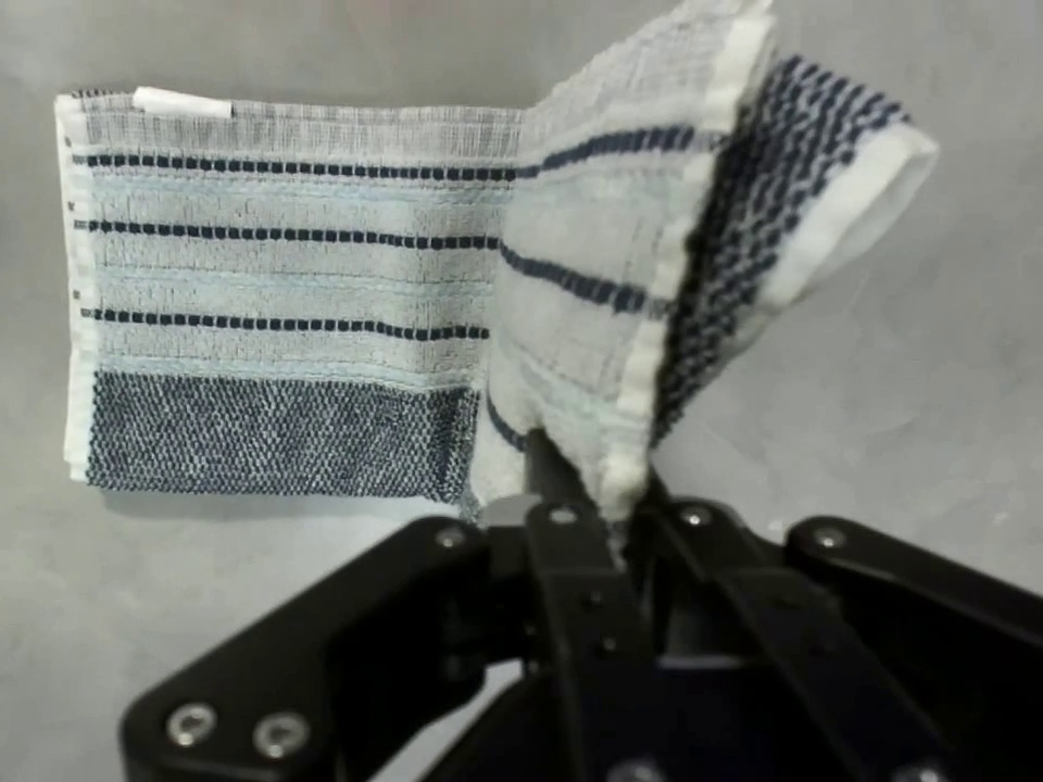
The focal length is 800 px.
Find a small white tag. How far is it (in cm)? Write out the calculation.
Location: (161, 101)
Edges: (132, 97), (231, 113)
Apparent span = sqrt((231 - 132)^2 + (113 - 97)^2) = 100 px
Actual span: about 4.1 cm
Depth = focal length * actual span / apparent span = 800 * 4.1 / 100 = 32.8 cm
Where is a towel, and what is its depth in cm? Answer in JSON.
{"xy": [387, 286], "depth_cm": 35.3}
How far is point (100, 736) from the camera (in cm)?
41.8
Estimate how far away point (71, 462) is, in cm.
36.2
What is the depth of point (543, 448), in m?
0.156
